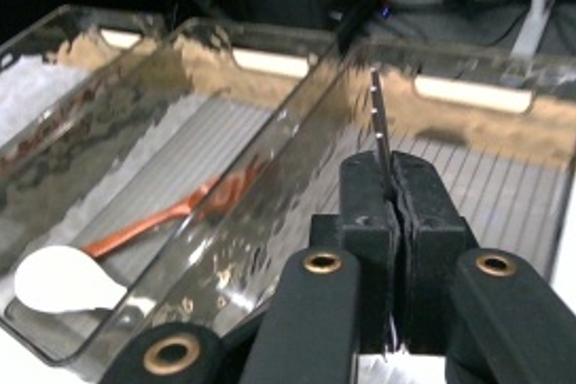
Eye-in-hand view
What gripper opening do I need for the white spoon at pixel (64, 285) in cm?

6.2

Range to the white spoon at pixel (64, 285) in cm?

30.0

